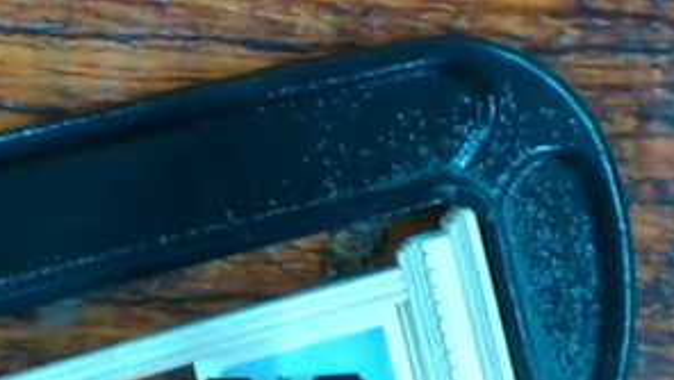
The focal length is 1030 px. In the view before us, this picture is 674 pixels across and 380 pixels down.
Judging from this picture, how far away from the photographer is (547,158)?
0.932ft

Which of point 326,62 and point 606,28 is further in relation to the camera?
point 606,28

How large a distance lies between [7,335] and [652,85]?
0.645 feet

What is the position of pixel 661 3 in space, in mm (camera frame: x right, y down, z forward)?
(92, -53, 295)

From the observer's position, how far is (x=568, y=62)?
0.967ft

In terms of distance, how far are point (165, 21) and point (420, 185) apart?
82mm

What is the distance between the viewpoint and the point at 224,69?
0.281 m

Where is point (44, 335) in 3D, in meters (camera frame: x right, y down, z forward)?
(-0.082, 0.041, 0.289)

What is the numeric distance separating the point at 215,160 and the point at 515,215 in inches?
3.29

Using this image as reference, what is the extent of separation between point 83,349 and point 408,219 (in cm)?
10.0

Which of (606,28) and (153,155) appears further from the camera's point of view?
(606,28)

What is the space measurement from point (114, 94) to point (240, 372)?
0.085m

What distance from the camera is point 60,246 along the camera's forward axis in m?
0.272

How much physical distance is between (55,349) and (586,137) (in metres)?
0.159

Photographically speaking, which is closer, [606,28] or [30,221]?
[30,221]

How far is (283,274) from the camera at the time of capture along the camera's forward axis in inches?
11.65

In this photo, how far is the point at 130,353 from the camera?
27.7 cm

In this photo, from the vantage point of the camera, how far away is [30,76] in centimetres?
27.4

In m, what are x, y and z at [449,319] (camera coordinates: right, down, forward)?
(0.030, 0.035, 0.283)

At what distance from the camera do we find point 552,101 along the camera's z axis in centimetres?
27.9

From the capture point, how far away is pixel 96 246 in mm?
273
